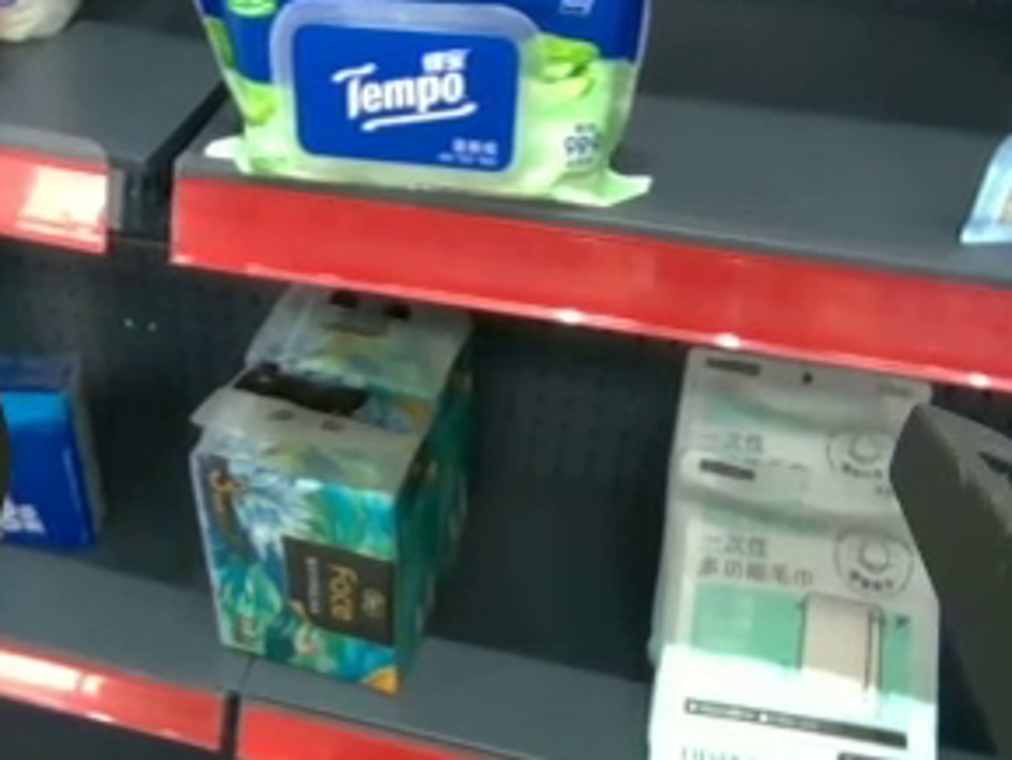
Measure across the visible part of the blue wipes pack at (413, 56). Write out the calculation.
True size ≈ 17.7 cm
Edge pixels: (216, 48), (636, 66)
Size in pixels = √((636 − 216)² + (66 − 48)²) = 420 px
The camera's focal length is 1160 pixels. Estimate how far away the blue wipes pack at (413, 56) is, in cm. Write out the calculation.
Depth = focal length × true size ÷ size in pixels = 1160 × 17.7 ÷ 420 = 48.9 cm
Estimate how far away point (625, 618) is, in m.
0.842
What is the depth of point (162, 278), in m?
0.913
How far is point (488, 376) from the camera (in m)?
0.910
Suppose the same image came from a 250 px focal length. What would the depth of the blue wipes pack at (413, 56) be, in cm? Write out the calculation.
Depth = focal length × true size ÷ size in pixels = 250 × 17.7 ÷ 420 = 10.5 cm
